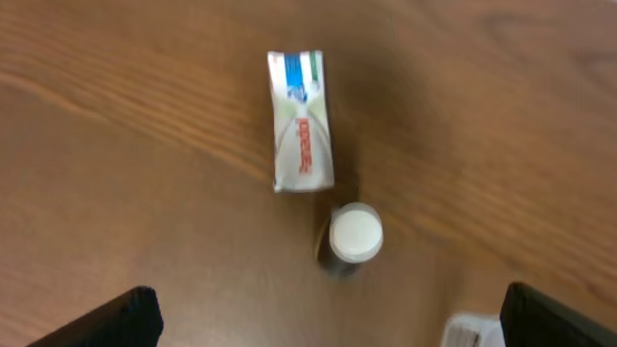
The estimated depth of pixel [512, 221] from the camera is thirty-three centimetres.
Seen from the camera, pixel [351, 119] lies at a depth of thirty-four centimetres.
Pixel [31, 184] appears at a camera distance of thirty-one centimetres.
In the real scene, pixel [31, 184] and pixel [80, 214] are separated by five centimetres, point to point.
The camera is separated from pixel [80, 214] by thirty-one centimetres.
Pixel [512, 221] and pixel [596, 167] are eleven centimetres apart.
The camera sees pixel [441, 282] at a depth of thirty-one centimetres.
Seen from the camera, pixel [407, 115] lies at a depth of thirty-five centimetres.
